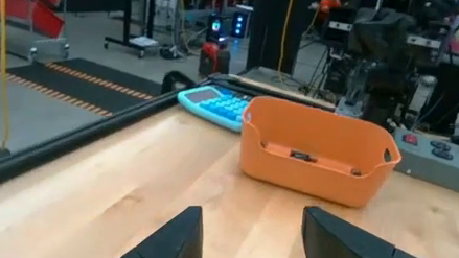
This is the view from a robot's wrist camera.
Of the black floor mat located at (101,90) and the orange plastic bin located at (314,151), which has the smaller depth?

The orange plastic bin.

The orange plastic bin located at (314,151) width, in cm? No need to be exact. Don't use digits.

Nineteen centimetres.

